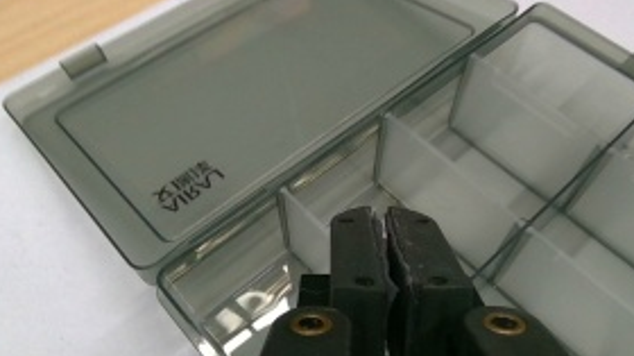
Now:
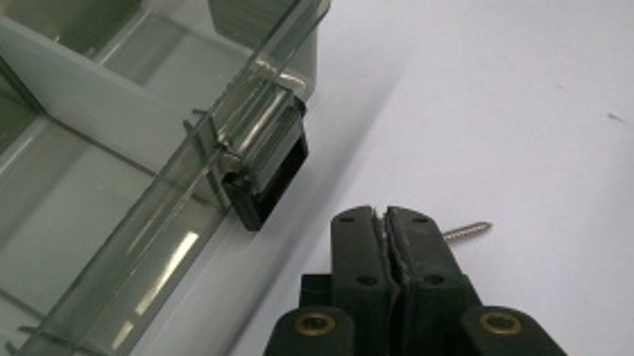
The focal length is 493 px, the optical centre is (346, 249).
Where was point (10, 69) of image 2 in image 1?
[586, 184]
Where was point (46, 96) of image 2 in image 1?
[593, 204]
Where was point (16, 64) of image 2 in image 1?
[601, 185]
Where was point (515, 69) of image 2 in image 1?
out of view
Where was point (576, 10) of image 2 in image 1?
out of view
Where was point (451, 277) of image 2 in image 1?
on the gripper
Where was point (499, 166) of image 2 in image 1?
out of view
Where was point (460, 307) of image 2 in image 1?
on the gripper
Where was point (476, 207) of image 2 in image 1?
out of view
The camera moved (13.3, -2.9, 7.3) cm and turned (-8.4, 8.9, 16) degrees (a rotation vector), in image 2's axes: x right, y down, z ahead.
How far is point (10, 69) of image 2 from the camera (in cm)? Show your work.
Match in image 1: (586, 184)
Lens distortion: small
With the camera's turn undone = (586, 184) rotated by (8.4, -8.9, -16) degrees = (469, 62)
Shift in x = 469 - 10 = 459 px
Pixels from centre = 469 - 346 = 123 px
Depth = (focal length * move right - pixels from centre * move ahead) / shift = (493 * 13.3 - 123 * 7.3) / 459 = (6556.9 - 897.9) / 459 = 5659 / 459 = 12.3 cm
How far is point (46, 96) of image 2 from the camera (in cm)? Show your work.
Match in image 1: (593, 204)
Lens distortion: small
With the camera's turn undone = (593, 204) rotated by (8.4, -8.9, -16) degrees = (480, 80)
Shift in x = 480 - 46 = 434 px
Pixels from centre = 480 - 346 = 134 px
Depth = (focal length * move right - pixels from centre * move ahead) / shift = (493 * 13.3 - 134 * 7.3) / 434 = (6556.9 - 978.2) / 434 = 5578.7 / 434 = 12.9 cm
